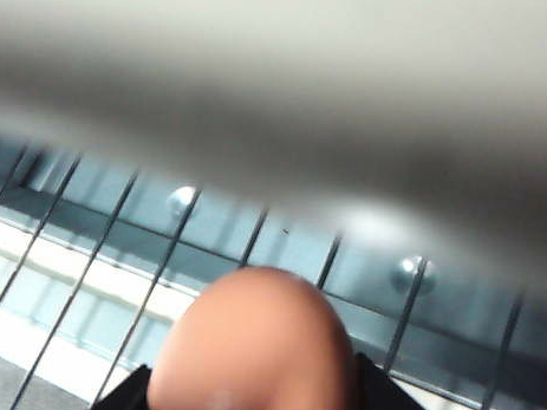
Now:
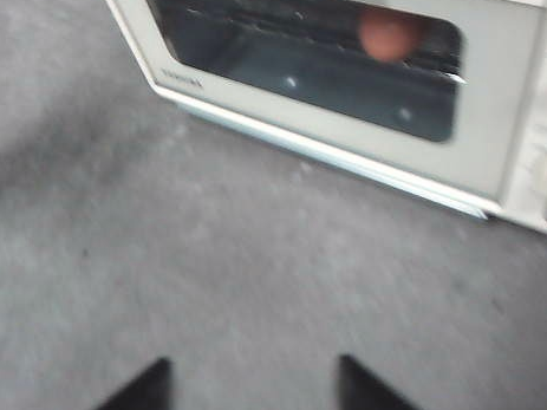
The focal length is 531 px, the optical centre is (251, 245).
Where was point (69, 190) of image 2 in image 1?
out of view
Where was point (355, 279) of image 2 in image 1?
out of view
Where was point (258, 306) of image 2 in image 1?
out of view
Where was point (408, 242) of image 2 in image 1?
out of view
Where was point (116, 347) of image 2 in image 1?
out of view
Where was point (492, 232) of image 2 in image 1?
out of view
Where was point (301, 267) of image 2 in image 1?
out of view
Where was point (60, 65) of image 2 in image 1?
out of view
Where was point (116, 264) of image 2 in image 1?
out of view
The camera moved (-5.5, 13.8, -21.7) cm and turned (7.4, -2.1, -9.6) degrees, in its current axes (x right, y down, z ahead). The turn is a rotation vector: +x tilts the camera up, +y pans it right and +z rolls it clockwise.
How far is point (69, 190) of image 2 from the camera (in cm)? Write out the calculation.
Same point in image 1: out of view, so can't triangulate
Depth by eye ≈ 46.5 cm
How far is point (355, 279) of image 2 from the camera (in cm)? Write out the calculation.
Same point in image 1: out of view, so can't triangulate
Depth by eye ≈ 36.4 cm
